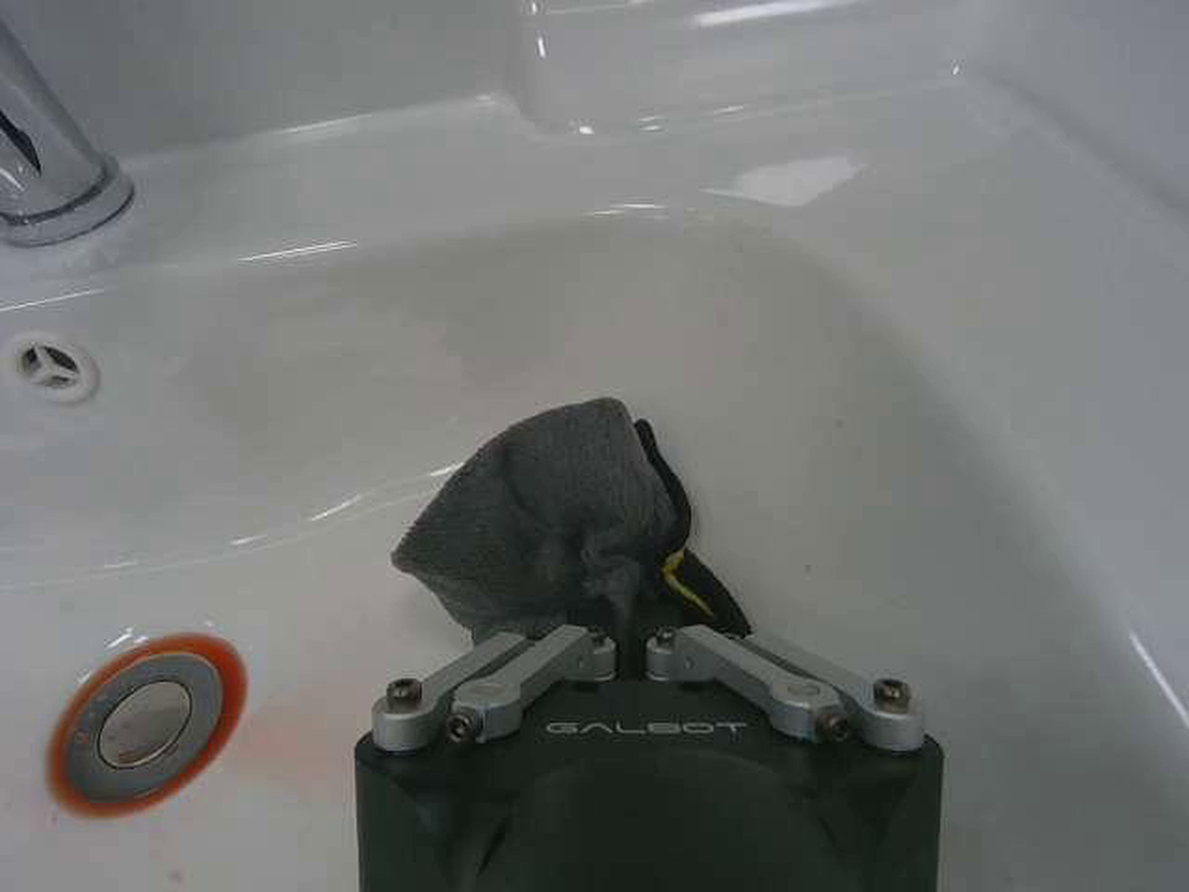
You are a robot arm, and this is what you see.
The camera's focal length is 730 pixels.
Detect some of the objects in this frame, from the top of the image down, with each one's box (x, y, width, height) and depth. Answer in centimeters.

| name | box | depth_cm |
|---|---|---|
| chrome faucet | [0, 22, 132, 223] | 26.8 |
| metal sink drain | [4, 331, 94, 72] | 26.3 |
| metal sink drain | [50, 636, 195, 180] | 27.6 |

